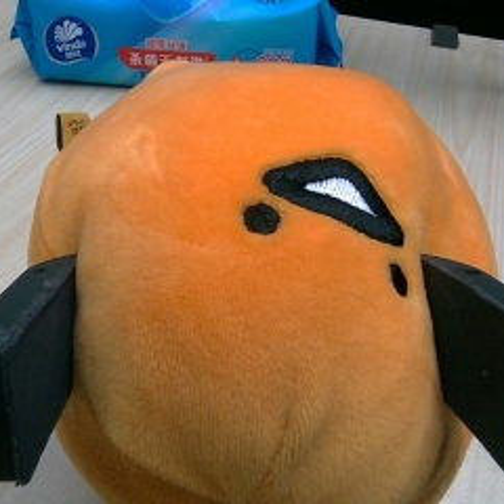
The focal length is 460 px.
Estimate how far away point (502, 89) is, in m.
0.325
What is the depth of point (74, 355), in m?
0.083
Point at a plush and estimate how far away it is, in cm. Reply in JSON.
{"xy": [253, 196], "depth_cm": 7.8}
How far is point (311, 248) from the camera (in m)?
0.076
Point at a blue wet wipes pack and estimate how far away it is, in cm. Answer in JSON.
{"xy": [95, 40], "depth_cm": 28.3}
